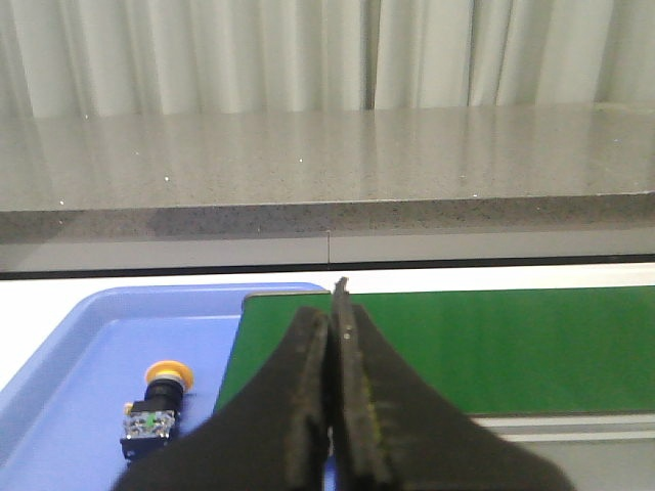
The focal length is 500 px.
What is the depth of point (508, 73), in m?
1.085
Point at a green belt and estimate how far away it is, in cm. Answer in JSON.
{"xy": [471, 343], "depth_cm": 38.1}
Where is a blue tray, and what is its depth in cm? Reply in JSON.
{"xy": [72, 358], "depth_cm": 47.1}
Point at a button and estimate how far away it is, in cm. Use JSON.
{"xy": [157, 410], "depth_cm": 37.9}
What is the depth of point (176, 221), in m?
0.608
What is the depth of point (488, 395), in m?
0.329
